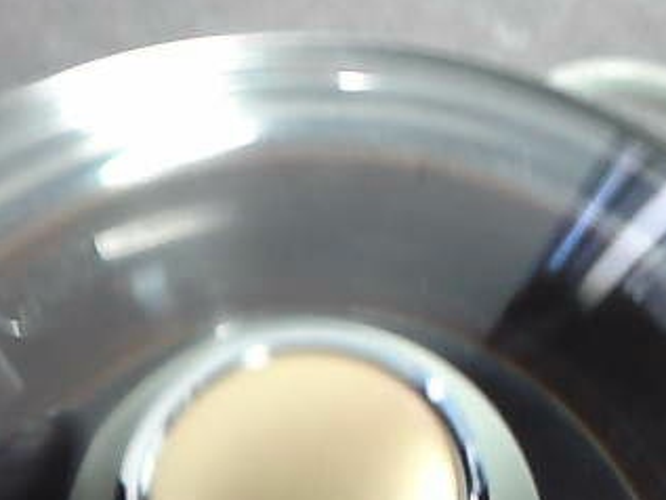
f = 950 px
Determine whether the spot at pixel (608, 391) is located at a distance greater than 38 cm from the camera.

No

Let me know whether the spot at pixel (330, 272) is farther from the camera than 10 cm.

Yes

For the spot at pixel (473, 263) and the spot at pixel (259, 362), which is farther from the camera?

The spot at pixel (473, 263)

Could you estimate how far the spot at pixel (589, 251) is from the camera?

22.0 cm

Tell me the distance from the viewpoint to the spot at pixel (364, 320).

23.7 cm

